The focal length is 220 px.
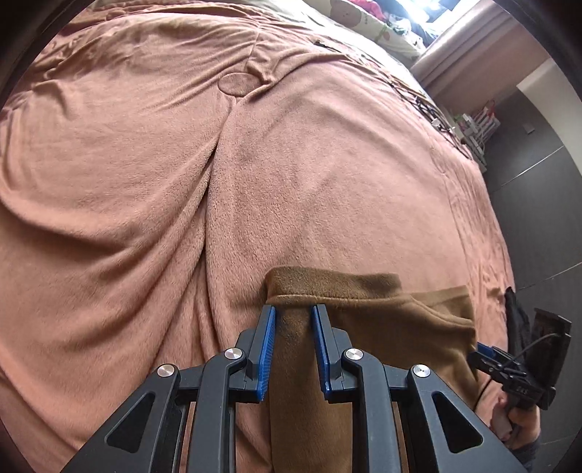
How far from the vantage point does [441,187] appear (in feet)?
1.068

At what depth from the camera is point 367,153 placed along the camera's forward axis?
255 millimetres

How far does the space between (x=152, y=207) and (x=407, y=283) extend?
0.229m

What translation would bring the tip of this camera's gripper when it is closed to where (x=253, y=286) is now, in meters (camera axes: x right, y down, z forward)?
(-0.024, -0.013, 0.007)

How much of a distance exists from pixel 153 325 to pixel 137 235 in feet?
0.183

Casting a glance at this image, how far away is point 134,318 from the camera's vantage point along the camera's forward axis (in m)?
0.100

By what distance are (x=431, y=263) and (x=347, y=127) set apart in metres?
0.202

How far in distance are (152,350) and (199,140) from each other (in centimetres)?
16.6

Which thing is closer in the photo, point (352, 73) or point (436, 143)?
point (352, 73)

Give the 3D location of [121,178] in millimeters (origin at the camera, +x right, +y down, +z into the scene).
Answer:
(-125, -54, 122)

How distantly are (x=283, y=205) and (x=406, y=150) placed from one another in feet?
0.878

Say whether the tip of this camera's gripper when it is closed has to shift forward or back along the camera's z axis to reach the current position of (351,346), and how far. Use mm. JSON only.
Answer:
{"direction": "back", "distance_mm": 47}

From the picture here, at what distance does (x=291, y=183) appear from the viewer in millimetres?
183

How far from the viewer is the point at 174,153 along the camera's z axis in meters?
0.149

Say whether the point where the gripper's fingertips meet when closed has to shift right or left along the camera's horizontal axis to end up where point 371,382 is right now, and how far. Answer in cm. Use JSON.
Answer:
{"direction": "right", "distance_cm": 2.6}

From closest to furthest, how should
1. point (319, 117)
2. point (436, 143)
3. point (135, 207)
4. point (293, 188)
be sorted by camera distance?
point (135, 207) → point (293, 188) → point (319, 117) → point (436, 143)

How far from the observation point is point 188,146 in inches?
6.20

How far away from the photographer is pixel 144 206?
122 millimetres

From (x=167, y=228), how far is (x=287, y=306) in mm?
89

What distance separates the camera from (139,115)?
5.80 inches

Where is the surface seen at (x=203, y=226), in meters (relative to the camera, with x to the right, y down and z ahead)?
(-0.058, -0.016, 0.138)

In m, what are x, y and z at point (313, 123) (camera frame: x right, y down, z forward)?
(0.024, -0.149, 0.228)

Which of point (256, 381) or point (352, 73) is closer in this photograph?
point (256, 381)

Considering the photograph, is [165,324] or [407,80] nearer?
[165,324]

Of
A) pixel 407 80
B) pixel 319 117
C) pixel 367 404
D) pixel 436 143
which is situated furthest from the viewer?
pixel 407 80

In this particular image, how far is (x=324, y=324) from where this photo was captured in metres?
0.098

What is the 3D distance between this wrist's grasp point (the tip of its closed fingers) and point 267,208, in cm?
7.7
